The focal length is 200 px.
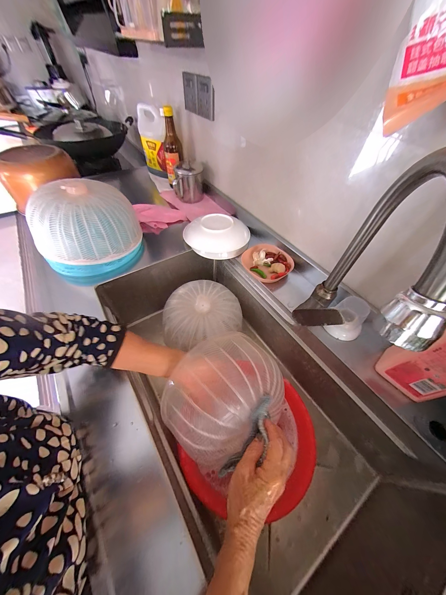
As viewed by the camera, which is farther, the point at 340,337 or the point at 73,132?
the point at 73,132

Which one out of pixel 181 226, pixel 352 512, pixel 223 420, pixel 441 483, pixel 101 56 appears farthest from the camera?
pixel 101 56

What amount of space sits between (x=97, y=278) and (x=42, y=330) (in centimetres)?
29.9

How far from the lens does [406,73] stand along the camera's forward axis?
0.205 meters

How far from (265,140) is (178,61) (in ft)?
1.149

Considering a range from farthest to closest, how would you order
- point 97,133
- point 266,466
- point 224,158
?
point 97,133, point 224,158, point 266,466

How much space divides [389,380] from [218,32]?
860 millimetres

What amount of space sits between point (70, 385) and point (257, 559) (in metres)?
0.479

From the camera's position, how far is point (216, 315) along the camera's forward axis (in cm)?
53.1

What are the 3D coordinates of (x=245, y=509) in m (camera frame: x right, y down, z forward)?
(0.027, 0.253, 0.239)

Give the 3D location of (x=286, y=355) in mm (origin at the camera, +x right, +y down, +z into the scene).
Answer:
(179, 162, 562)

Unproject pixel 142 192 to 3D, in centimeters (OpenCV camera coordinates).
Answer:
(-39.7, -51.5, 98.7)

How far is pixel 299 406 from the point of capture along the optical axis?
0.453m

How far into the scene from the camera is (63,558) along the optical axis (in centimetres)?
19.2

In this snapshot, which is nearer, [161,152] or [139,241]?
[139,241]

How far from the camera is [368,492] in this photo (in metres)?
0.426

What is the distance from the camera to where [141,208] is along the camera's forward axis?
0.681m

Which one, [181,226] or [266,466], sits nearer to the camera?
[266,466]

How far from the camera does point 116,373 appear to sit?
41.2 cm

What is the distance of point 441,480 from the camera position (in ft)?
1.098

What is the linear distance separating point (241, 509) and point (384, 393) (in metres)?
0.332

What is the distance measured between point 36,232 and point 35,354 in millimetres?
352

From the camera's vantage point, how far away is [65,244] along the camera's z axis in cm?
46.4
